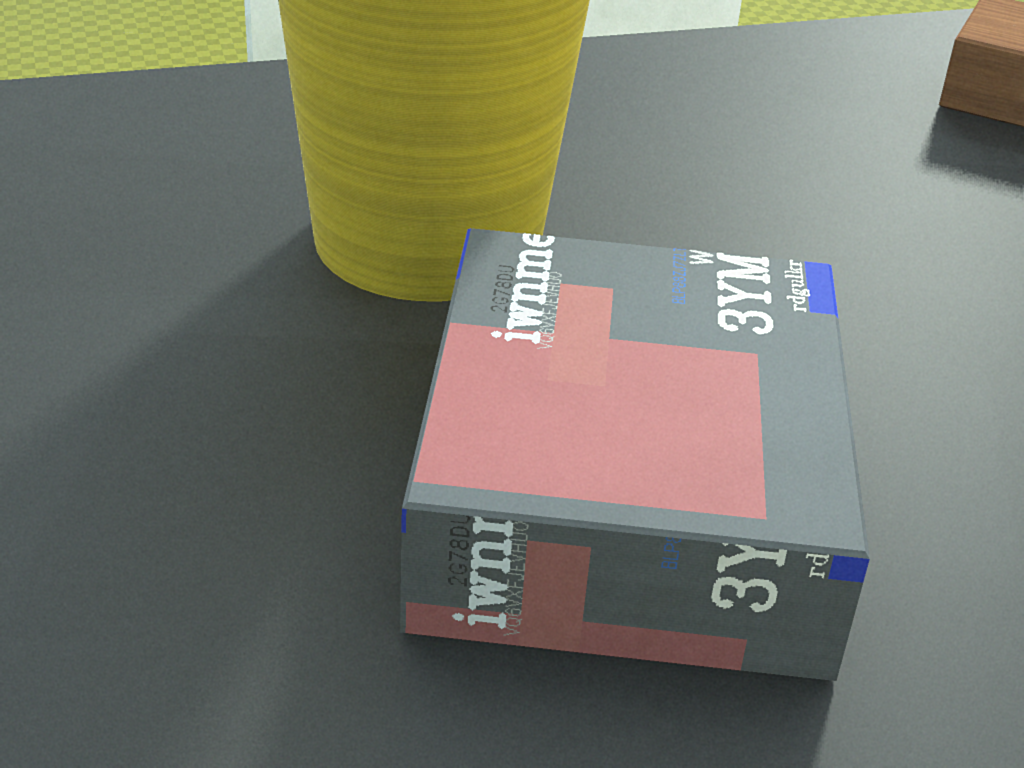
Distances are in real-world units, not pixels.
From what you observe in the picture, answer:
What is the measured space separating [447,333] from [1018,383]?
12.7 centimetres

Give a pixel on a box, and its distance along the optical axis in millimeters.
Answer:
[638, 459], 245 millimeters

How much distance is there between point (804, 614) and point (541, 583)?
0.04 metres

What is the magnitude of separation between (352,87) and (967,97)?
19.7cm

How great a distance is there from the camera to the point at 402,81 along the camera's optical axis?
0.29m

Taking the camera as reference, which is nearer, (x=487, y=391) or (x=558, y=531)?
(x=558, y=531)

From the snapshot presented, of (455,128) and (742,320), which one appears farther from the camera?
(455,128)

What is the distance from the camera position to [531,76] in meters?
0.30

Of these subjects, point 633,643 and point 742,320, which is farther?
point 742,320

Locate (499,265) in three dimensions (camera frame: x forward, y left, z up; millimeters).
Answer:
(289, 2, 23)

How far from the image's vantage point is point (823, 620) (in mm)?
239

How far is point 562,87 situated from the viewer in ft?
1.02

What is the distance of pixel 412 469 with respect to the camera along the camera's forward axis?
0.790 feet

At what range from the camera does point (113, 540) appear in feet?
0.87

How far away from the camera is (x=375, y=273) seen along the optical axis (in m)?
0.33

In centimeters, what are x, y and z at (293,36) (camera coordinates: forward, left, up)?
(30.3, 4.4, 7.0)

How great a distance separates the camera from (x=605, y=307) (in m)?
0.28

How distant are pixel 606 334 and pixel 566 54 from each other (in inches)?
2.63
